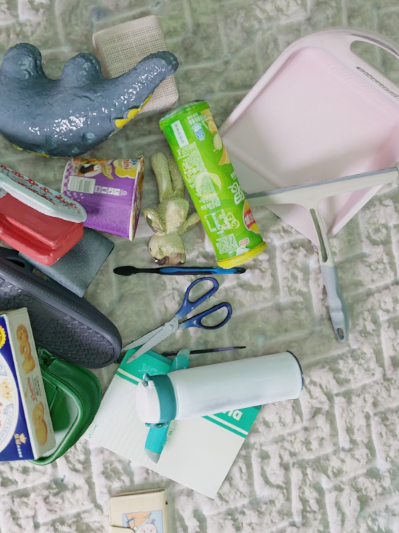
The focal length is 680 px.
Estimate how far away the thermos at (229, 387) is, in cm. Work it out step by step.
Edge pixels: (136, 403), (302, 372)
True span parallel to the image plane: about 22.7 cm
Apparent span = sqrt((302 - 136)^2 + (403 - 372)^2) = 169 px
Distance = focal length * true span / apparent span = 680 * 22.7 / 169 = 91.3 cm
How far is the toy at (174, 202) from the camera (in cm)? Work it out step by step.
Edge pixels: (160, 152), (177, 265)
True span parallel to the image plane: about 15.7 cm
Apparent span = sqrt((177 - 160)^2 + (265 - 152)^2) = 114 px
Distance = focal length * true span / apparent span = 680 * 15.7 / 114 = 93.6 cm
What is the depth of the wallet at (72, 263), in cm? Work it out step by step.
Edge pixels: (18, 254), (84, 295)
True span parallel to the image plane: about 10.1 cm
Apparent span = sqrt((84 - 18)^2 + (295 - 254)^2) = 78 px
Distance = focal length * true span / apparent span = 680 * 10.1 / 78 = 88.1 cm
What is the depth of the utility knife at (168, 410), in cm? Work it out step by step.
Edge pixels: (184, 349), (152, 461)
True span parallel to the image plane: about 15.9 cm
Apparent span = sqrt((184 - 152)^2 + (461 - 349)^2) = 116 px
Distance = focal length * true span / apparent span = 680 * 15.9 / 116 = 93.2 cm
